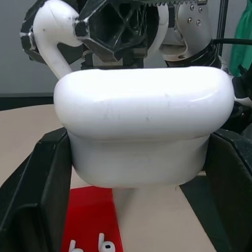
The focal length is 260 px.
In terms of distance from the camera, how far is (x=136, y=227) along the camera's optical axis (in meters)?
0.306

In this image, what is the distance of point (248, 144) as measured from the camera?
0.080m

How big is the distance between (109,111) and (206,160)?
0.046m

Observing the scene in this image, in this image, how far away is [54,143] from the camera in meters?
0.082

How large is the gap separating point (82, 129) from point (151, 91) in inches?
0.89

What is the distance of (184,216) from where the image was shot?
31.3cm

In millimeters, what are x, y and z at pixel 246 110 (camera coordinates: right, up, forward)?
(151, 20, 327)

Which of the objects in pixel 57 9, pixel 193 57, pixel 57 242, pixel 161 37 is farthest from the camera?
pixel 193 57

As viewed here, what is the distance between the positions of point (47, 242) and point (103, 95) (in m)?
0.042

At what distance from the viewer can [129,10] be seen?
109mm

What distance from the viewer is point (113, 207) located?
32.5 cm

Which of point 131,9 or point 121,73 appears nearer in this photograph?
point 121,73

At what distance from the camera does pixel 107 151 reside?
0.085 m

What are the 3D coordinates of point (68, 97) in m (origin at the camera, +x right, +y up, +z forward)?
(-0.017, 0.008, 0.074)

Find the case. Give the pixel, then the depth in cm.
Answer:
(141, 128), 7.3 cm

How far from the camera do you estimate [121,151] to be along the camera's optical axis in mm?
85

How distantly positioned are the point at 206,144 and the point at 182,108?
0.025 metres

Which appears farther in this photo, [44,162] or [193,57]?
[193,57]
